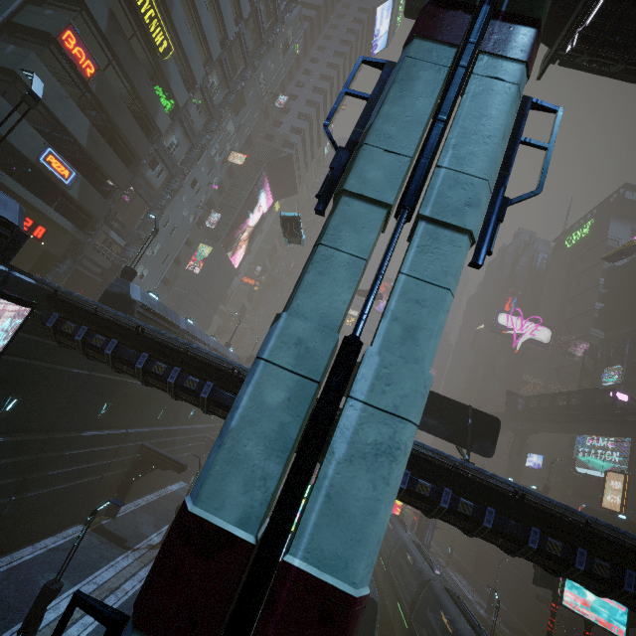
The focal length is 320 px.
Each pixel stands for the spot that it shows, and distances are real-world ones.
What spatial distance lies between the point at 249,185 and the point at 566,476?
66940 mm

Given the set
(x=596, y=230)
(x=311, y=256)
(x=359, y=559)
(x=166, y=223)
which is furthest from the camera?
(x=596, y=230)

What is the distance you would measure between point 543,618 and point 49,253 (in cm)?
5721

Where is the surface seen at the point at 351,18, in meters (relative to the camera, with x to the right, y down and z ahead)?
(5.99, -53.88, 57.19)

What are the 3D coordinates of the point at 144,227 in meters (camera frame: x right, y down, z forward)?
(-16.39, -8.60, 30.06)

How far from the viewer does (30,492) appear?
15039 mm

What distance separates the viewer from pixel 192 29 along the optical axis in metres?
25.8

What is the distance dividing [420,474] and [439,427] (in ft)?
19.1

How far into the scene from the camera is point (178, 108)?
92.3 feet

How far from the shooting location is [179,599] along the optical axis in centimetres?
318

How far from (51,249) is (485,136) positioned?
30.3m

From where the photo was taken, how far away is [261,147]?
48875 mm

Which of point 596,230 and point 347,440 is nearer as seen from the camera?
point 347,440

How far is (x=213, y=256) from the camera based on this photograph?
144 ft

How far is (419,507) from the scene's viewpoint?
1034 centimetres

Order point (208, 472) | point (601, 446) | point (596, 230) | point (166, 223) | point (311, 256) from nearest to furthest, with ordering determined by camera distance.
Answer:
point (208, 472), point (311, 256), point (166, 223), point (601, 446), point (596, 230)

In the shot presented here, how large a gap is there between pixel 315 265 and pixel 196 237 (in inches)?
1737

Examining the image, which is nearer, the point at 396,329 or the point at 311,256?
the point at 396,329

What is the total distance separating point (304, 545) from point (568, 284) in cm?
9808

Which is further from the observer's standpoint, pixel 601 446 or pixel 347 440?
pixel 601 446

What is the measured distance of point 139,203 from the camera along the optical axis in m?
35.3

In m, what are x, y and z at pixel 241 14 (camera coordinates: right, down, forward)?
(-7.19, -28.70, 30.06)

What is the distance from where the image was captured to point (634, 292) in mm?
53156
